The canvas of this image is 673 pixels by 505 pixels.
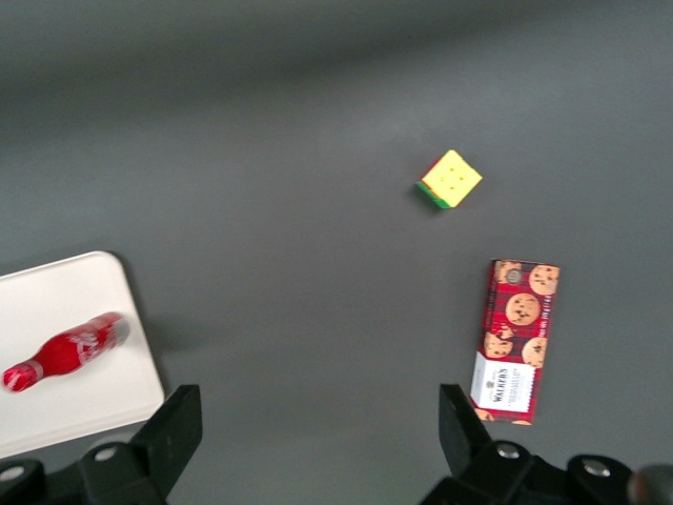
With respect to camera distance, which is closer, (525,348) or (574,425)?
(525,348)

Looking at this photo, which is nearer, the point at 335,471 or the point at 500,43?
the point at 500,43

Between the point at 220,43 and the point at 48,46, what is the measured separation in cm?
24.0

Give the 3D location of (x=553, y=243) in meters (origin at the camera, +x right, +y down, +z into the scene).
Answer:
(0.323, -0.014, 0.613)

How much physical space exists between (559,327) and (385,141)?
39.4cm

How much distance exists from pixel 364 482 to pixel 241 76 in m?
0.651

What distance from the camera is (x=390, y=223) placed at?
0.604 m

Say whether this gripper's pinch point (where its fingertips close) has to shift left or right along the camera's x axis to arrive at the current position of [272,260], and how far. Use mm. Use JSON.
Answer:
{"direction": "left", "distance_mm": 93}

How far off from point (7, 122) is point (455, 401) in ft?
2.367

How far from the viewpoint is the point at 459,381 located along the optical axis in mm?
632

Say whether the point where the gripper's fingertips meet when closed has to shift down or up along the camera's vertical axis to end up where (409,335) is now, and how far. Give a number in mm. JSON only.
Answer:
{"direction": "down", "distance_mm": 73}

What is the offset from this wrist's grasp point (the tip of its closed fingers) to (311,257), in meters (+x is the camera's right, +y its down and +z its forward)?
(-0.035, -0.047, 0.452)

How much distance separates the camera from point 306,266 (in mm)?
608

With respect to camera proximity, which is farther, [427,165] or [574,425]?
[574,425]

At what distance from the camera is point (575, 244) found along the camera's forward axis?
614 mm

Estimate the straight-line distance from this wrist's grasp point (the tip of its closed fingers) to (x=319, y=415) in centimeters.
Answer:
51.9

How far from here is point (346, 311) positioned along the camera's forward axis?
0.616 meters

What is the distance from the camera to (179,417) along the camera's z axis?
12.5 centimetres

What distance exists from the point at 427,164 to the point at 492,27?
0.216m

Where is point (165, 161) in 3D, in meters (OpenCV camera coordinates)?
(-0.256, -0.133, 0.587)

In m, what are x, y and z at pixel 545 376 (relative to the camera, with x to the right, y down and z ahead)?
(0.321, 0.194, 0.634)

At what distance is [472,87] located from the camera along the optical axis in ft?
1.924

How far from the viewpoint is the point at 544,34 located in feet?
1.907

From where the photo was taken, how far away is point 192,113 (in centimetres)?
58.0

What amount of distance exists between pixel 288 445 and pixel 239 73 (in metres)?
0.568
